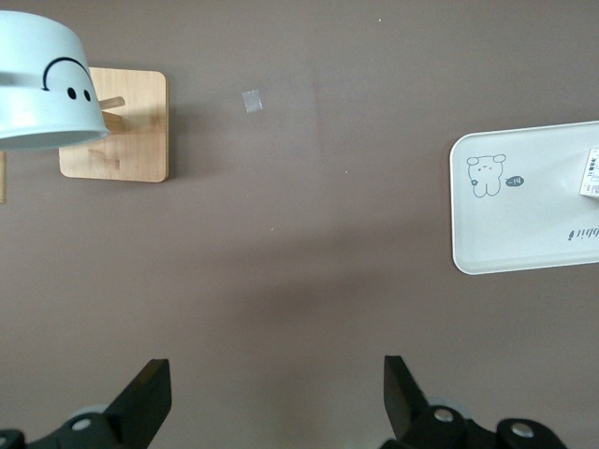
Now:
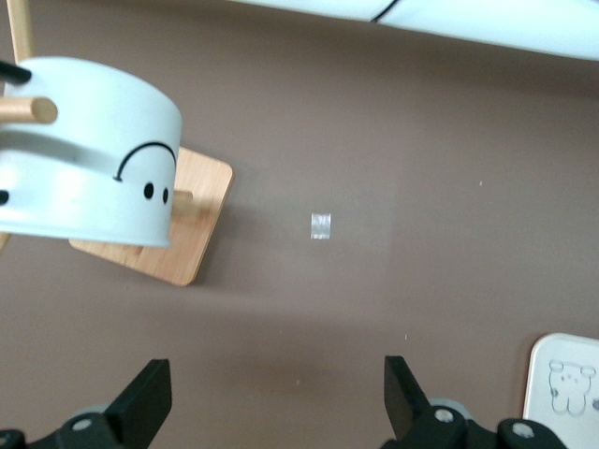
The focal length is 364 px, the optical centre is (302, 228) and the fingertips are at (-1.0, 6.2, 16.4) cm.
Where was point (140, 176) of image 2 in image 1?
[61, 84]
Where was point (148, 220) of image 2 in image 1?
[80, 113]
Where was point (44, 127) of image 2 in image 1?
out of view
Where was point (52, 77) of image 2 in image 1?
out of view
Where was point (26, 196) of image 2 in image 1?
out of view
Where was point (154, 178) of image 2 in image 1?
[72, 84]
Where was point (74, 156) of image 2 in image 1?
[10, 81]
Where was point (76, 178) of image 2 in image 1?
[17, 94]
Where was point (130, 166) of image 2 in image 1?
[50, 79]
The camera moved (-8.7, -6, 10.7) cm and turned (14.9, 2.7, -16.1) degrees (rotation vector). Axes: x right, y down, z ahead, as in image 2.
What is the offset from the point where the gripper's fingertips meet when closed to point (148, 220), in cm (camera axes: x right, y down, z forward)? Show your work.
Match in image 1: (80, 113)
Lens distortion: small
Corrected for the turn = (80, 113) rotated by (-14.9, -2.7, 16.1) degrees = (98, 152)
Parallax in y = 152 - 220 = -68 px
Pixels from centre = 152 - 228 = -76 px
Depth = (focal length * move down - pixels from centre * move ahead) / parallax = (364 * (-6) - (-76) * 10.7) / (-68) = (-2184 - (-813.2)) / (-68) = -1370.8 / (-68) = 20.2 cm
Right of the camera = (x - centre x) * depth / focal length = (148 - 302) * 20.2 / 364 = -8.5 cm
Down from the camera = (y - centre y) * depth / focal length = (220 - 228) * 20.2 / 364 = -0.4 cm
Offset = (right, down, depth) - fingertips = (-8.5, -0.4, 20.2) - (-1.0, 6.2, 16.4) = (-7.5, -6.6, 3.8) cm
Between the fingers? no
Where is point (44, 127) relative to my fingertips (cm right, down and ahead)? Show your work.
Match in image 1: out of view, so can't triangulate
Estimated depth ~ 16.6 cm
Right of the camera ~ -11.9 cm
Down from the camera ~ -4.7 cm
Offset = (right, down, depth) - fingertips = (-11.9, -4.7, 16.6) - (-1.0, 6.2, 16.4) = (-10.9, -10.9, 0.2) cm
Between the fingers? no
